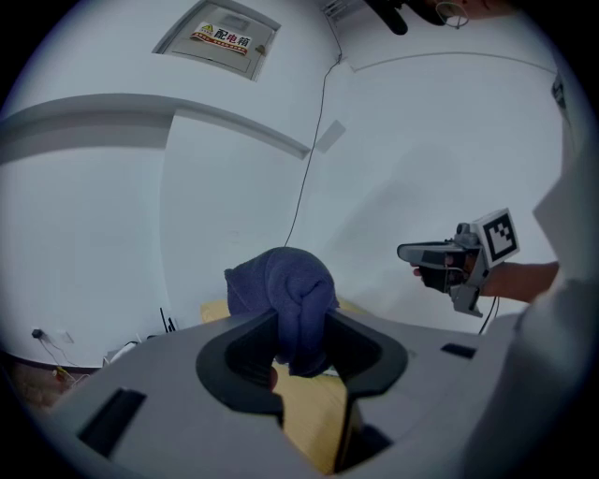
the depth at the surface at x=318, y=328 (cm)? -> Approx. 8.6 cm
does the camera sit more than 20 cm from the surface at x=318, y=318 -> No
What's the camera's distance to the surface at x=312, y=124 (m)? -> Approx. 0.668 m
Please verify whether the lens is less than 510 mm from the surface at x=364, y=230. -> No
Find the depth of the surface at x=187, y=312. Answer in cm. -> Approx. 54.9 cm
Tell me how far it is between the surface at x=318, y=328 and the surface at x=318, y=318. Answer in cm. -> Approx. 0.8 cm
